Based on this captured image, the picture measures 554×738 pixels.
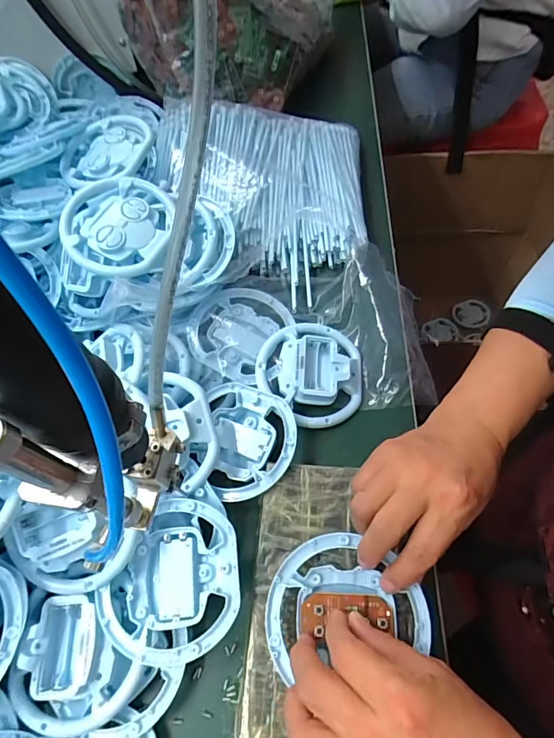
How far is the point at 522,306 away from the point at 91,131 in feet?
1.556

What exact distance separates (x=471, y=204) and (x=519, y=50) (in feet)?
1.034

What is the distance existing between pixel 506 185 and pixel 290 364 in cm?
91.5

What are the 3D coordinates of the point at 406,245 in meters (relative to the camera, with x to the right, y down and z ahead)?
(0.358, -0.342, 1.206)

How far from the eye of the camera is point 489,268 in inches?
51.78

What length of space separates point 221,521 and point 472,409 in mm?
206

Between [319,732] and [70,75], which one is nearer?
[319,732]

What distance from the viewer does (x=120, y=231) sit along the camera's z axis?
38.9cm

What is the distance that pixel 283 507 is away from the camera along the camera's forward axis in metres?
0.346

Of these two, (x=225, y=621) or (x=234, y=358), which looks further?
(x=234, y=358)

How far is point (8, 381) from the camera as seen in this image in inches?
5.05

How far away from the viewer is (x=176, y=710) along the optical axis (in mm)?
308

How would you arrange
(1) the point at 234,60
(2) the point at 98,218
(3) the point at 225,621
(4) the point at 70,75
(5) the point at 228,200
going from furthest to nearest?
(4) the point at 70,75 → (1) the point at 234,60 → (5) the point at 228,200 → (2) the point at 98,218 → (3) the point at 225,621

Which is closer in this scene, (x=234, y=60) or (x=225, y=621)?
(x=225, y=621)

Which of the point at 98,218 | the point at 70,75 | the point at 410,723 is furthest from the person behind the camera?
the point at 70,75

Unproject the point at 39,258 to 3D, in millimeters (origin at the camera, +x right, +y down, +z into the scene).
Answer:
(-233, -109, 427)

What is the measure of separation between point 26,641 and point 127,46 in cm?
65.2

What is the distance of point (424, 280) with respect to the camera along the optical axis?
4.372 feet

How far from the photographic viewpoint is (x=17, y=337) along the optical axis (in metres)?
0.127

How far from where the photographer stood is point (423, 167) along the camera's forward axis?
3.242 feet

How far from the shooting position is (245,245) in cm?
46.5

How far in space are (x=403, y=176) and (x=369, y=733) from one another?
1.041 metres

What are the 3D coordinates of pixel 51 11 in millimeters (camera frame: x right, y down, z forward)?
(-267, -424, 516)
